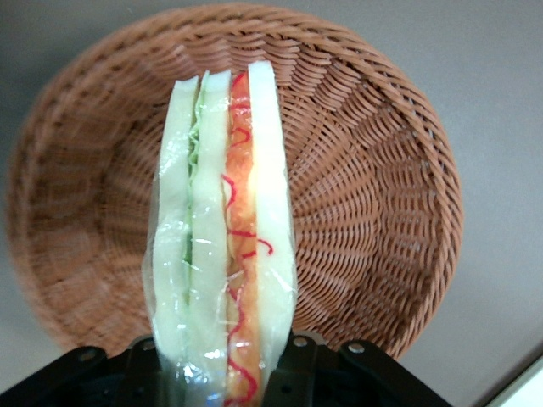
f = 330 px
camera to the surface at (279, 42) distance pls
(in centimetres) 18.2 centimetres
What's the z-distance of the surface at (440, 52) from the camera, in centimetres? 23.5 centimetres
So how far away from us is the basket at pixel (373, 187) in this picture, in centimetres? 25.0 centimetres
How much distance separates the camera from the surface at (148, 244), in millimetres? 121 millimetres
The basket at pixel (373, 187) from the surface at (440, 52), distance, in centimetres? 10.7 centimetres
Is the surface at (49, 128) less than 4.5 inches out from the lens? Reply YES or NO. NO
